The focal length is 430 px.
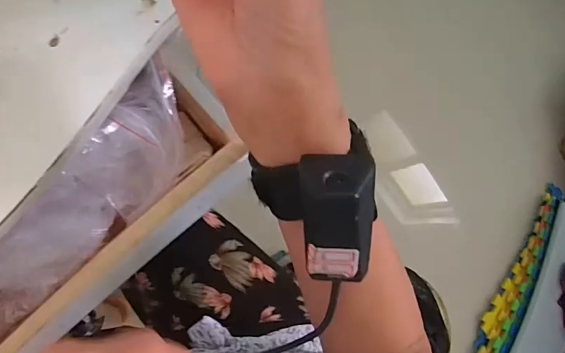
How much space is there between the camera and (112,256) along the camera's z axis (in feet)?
1.027

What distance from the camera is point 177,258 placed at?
1.328 ft

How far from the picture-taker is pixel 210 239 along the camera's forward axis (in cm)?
41.7

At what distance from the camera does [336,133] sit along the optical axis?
0.693 ft

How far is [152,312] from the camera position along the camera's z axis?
44.0cm

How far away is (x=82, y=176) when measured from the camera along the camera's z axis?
0.346 m

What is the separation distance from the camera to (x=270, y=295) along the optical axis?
41.4cm

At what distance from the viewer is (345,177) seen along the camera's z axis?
180 millimetres
